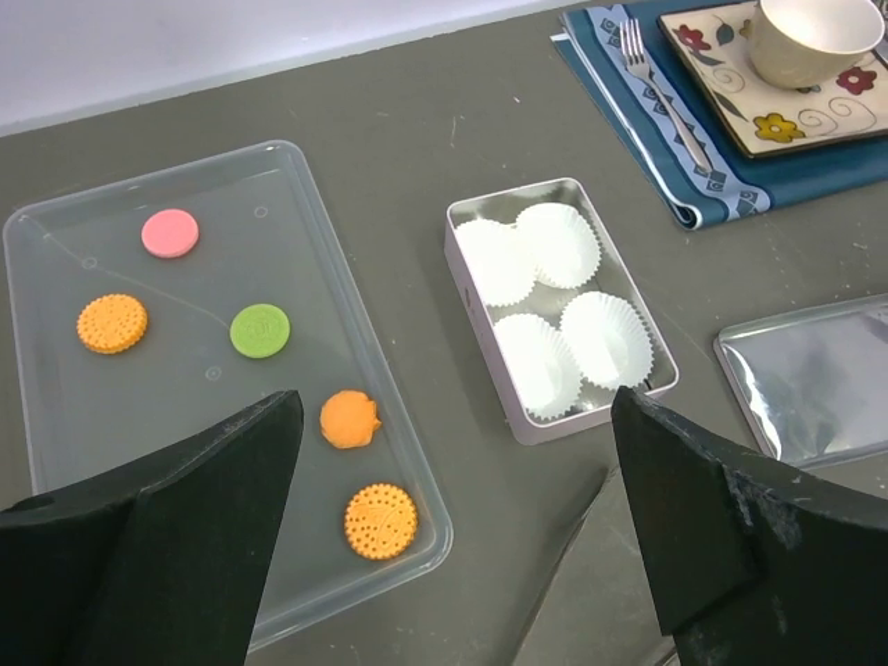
the on-screen vertical direction for getting the orange flower-shaped cookie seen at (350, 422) to the patterned plate seen at (772, 121) is up
Since the tray seen at (100, 412) won't move, the orange flower-shaped cookie must go to the left in the image to meet it.
The patterned plate seen at (772, 121) is the target; the vertical direction the tray seen at (100, 412) needs to travel in the image is up.
